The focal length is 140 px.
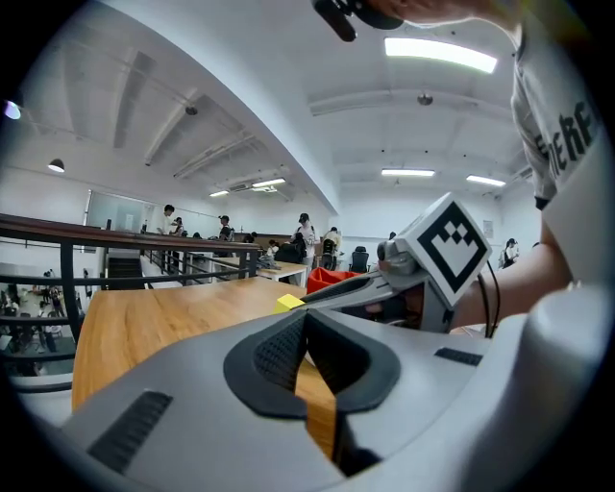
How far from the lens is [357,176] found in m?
4.12

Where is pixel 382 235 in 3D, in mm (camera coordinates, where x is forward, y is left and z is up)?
(4040, -2349, 140)

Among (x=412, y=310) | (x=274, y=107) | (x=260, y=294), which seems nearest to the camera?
(x=412, y=310)

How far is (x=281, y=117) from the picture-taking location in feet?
4.47

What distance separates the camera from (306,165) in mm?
2032

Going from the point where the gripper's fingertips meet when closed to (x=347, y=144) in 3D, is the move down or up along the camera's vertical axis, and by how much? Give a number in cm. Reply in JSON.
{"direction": "up", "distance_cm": 225.8}

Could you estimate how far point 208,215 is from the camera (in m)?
5.46

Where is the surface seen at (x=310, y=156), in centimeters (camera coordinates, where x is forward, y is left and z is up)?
(217.2, -9.8, 138.6)

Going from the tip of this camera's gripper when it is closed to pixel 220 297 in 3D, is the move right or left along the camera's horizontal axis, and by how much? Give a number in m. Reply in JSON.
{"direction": "left", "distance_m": 0.388}

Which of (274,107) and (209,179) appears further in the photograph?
(209,179)

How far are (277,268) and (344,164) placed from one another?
138.30 inches

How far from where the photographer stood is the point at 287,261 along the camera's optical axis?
2.38 meters

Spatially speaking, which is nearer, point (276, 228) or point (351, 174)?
point (351, 174)

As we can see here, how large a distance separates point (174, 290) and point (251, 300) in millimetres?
374

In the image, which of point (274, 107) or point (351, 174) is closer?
point (274, 107)

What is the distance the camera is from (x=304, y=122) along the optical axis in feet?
6.17

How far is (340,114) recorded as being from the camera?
2.11m

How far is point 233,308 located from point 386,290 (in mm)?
562

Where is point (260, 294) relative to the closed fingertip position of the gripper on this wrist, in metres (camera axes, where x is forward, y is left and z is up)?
(0.590, 0.234, -0.225)

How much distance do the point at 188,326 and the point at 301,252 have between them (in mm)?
2191

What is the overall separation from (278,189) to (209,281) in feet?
12.63

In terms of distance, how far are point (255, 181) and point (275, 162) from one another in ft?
3.91

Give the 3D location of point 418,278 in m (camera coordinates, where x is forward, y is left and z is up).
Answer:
(0.088, -0.083, -0.028)

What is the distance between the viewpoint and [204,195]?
5211mm

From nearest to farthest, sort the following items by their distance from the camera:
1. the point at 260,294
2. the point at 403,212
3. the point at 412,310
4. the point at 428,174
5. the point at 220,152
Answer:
1. the point at 412,310
2. the point at 260,294
3. the point at 428,174
4. the point at 220,152
5. the point at 403,212

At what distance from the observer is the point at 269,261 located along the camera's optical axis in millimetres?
1563

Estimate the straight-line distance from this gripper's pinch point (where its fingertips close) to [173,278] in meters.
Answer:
0.96
